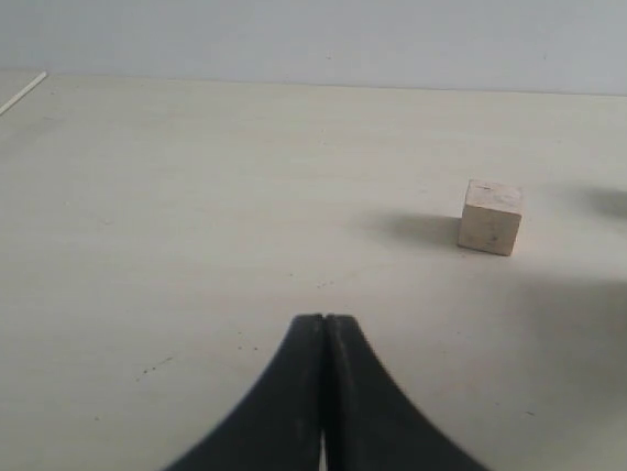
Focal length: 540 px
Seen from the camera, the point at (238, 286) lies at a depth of 0.381 meters.
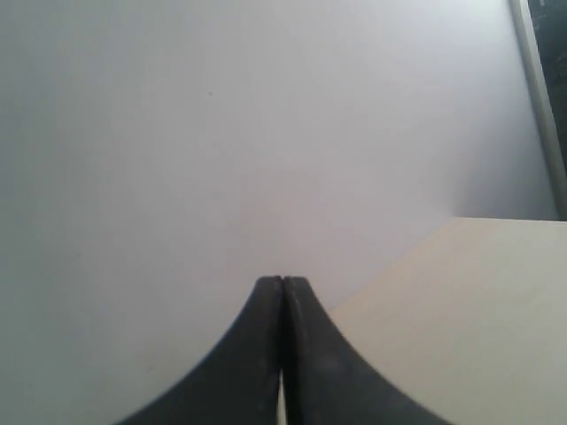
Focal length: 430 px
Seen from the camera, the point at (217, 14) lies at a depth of 0.804 meters.
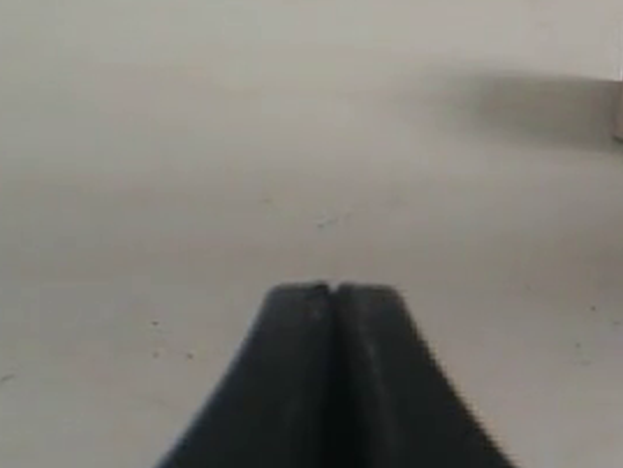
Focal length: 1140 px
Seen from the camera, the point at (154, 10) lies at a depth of 0.476 meters.
